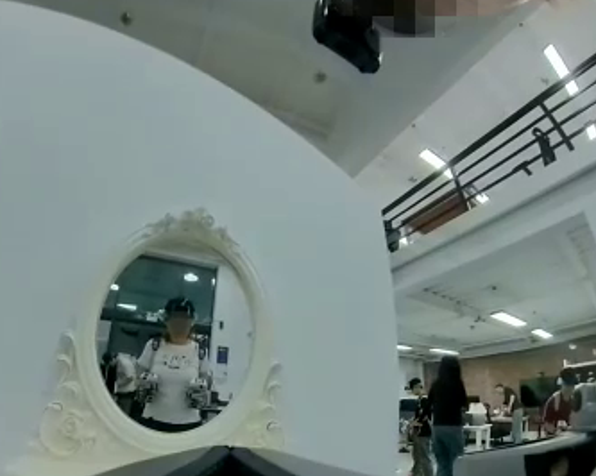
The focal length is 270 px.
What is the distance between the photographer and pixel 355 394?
0.875 m

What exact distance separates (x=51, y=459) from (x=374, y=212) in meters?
1.611

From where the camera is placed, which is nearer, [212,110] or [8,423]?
[8,423]

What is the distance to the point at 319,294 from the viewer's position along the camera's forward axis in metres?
0.980

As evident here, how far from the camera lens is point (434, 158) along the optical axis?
19.250 feet

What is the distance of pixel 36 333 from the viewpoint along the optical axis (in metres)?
0.456

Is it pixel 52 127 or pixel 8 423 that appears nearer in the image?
pixel 8 423

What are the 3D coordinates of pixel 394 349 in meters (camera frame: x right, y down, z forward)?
(0.431, 0.452, 1.101)

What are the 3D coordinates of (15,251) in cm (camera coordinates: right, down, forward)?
(-77.9, -2.1, 51.7)

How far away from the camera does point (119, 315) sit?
59.5cm

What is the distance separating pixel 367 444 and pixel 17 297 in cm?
124.7

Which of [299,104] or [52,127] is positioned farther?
[299,104]

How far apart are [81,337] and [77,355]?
48mm

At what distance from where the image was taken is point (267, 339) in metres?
0.766

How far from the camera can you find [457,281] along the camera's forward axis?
11.461 ft

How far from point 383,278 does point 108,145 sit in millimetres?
1241

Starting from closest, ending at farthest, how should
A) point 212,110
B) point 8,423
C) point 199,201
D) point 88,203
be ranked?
point 8,423
point 88,203
point 199,201
point 212,110

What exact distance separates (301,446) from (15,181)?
4.154 ft

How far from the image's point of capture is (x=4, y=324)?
41.6cm

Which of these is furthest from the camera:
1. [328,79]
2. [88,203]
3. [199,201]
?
[328,79]

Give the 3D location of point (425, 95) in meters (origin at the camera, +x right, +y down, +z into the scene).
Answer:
(2.215, -2.489, 4.685)

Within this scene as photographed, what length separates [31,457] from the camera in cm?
28.3

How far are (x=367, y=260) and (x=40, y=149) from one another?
53.60 inches
